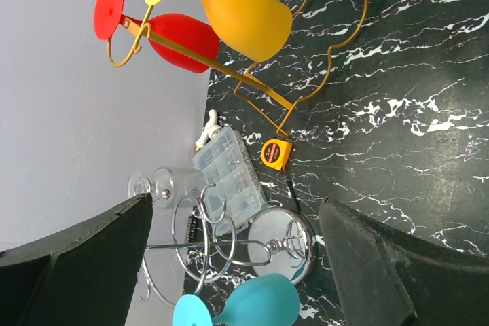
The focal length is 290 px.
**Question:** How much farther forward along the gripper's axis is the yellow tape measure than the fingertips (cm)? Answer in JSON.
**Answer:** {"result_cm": 30.8}

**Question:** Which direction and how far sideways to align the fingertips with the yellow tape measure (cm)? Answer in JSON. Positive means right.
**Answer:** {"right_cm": 7.6}

